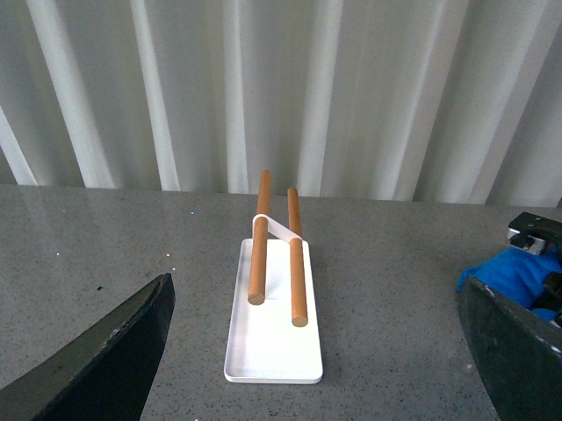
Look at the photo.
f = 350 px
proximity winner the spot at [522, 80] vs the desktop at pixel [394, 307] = desktop at pixel [394, 307]
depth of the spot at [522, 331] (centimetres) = 7.7
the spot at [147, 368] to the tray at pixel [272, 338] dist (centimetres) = 35.1
